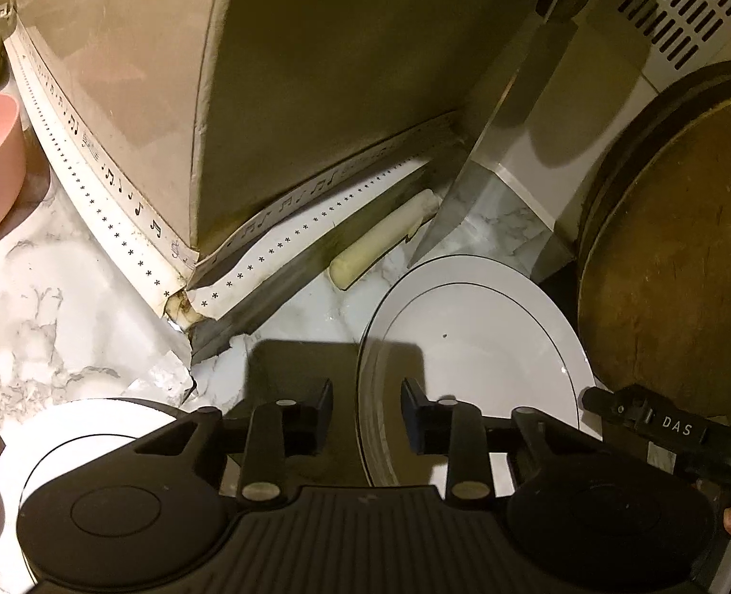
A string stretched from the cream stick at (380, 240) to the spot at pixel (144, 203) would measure 15.3 cm.
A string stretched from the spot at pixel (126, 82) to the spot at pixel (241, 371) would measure 14.5 cm.
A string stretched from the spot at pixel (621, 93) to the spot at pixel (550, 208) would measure 11.9 cm.
